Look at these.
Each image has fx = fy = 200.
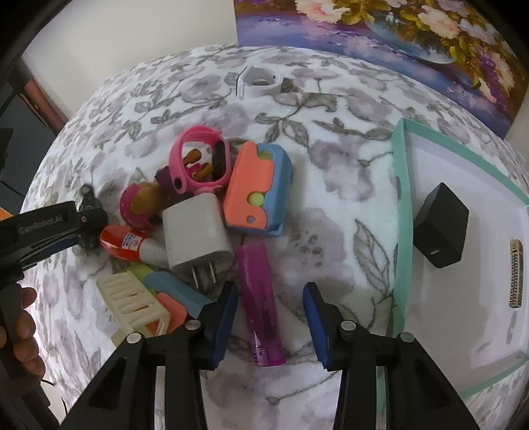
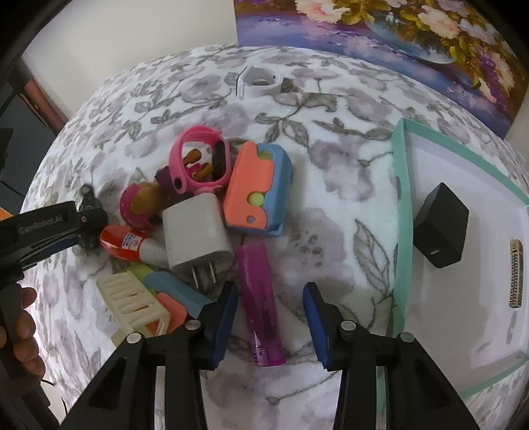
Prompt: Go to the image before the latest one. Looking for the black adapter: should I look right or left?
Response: Right

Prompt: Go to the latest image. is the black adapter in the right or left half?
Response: Right

